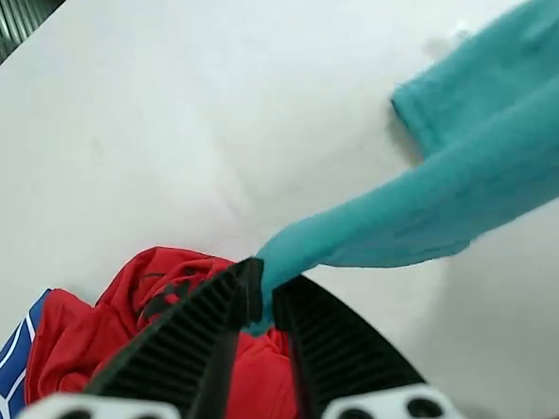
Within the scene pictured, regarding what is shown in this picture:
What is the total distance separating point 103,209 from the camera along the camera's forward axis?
408 millimetres

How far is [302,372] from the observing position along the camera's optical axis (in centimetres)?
9.1

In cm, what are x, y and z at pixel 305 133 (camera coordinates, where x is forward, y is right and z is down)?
(33.5, 2.0, -5.9)

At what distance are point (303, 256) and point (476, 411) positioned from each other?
0.223 m

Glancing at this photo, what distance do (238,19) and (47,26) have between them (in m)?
0.235

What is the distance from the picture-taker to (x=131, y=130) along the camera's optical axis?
405 mm

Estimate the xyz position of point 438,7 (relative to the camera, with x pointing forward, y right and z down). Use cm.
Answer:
(30.4, 11.3, -14.4)

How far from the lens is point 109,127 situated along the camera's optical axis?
0.416 metres

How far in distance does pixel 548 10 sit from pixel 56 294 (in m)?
0.410

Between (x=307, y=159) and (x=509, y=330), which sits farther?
(x=307, y=159)

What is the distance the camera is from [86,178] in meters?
0.421

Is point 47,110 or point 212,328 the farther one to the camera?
point 47,110

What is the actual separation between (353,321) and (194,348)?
0.124 ft

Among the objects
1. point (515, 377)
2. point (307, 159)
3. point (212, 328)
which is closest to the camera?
point (212, 328)

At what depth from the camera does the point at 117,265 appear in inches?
15.49

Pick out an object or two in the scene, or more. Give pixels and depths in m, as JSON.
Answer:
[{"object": "crumpled red shirt", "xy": [80, 334], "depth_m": 0.336}]

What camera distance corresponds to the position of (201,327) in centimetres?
10.0

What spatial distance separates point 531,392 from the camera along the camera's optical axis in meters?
0.258
